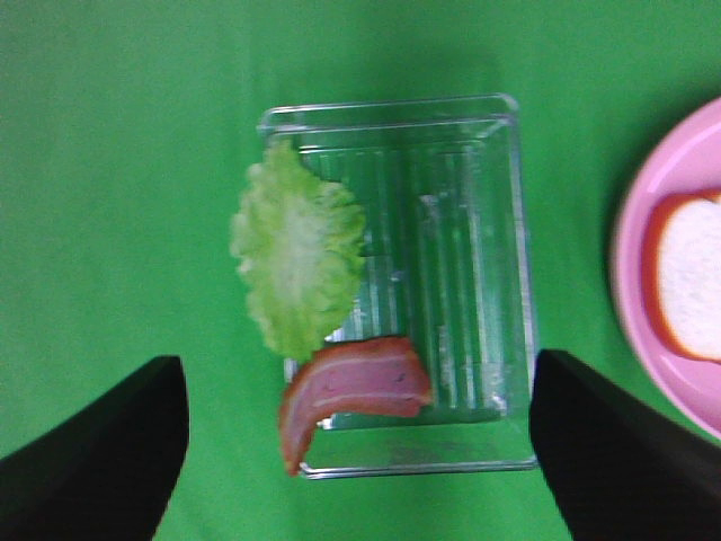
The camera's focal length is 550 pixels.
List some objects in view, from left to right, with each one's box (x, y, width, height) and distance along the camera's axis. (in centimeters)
green lettuce leaf: [231, 140, 134, 221], 30.6 cm
clear plastic tray: [259, 95, 277, 383], 33.6 cm
bacon slice: [279, 336, 154, 140], 33.8 cm
pink plate: [612, 98, 109, 340], 32.7 cm
white bread slice: [641, 189, 80, 174], 31.5 cm

